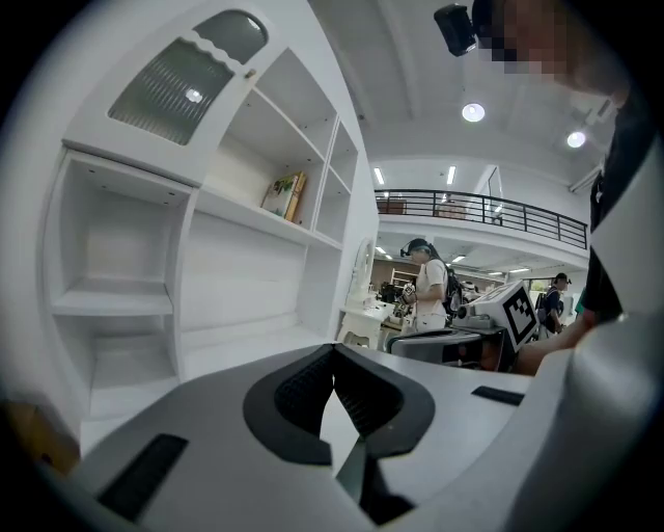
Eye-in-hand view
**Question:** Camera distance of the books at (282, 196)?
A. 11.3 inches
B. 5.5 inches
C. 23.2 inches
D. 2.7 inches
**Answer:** C.

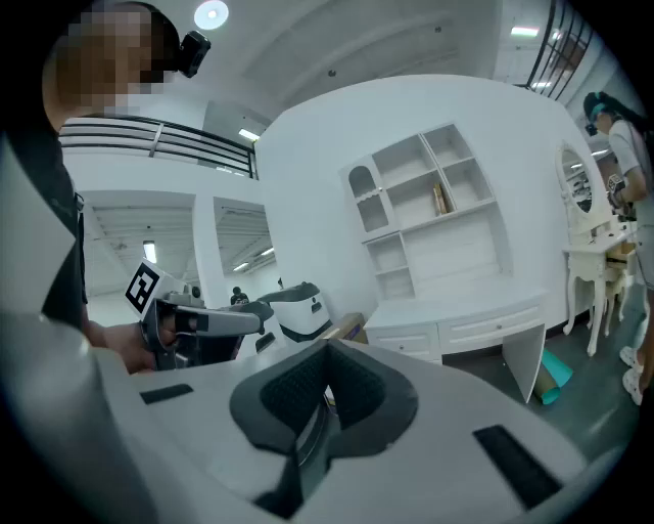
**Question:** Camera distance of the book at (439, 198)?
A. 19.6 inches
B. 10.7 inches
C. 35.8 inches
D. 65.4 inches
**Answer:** C.

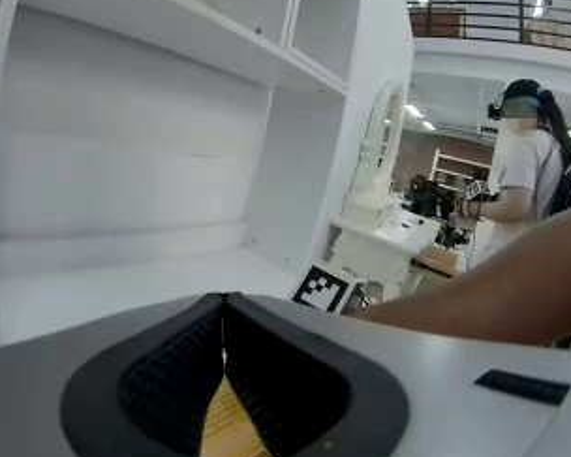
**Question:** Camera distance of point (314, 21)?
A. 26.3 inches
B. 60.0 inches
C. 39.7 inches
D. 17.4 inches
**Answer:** A.

